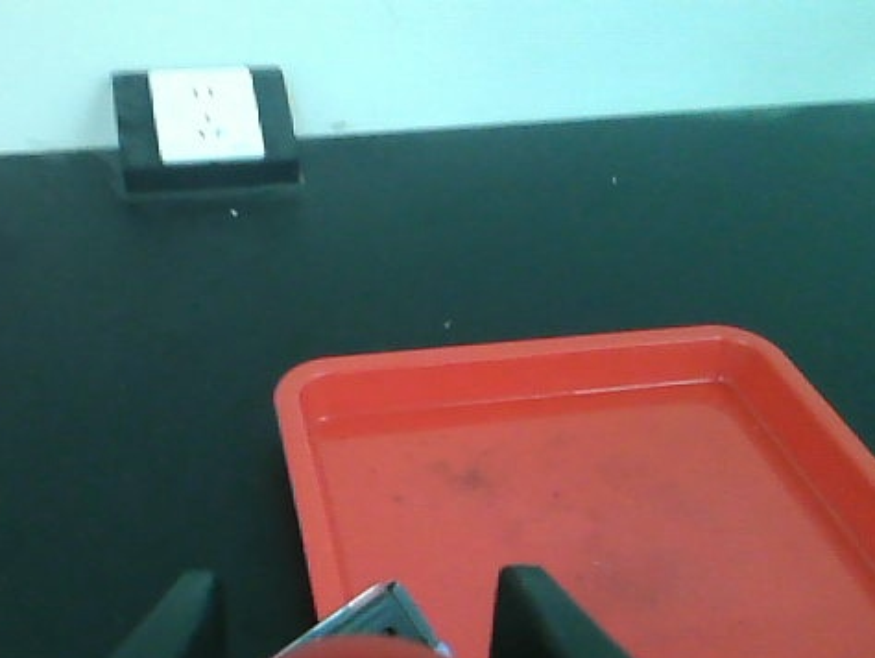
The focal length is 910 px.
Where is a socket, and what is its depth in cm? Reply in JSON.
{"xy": [196, 128], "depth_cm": 75.7}
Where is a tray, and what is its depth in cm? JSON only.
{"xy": [672, 470], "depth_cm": 54.6}
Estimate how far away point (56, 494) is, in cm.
50.5
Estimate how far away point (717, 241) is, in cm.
75.9
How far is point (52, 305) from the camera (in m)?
0.636
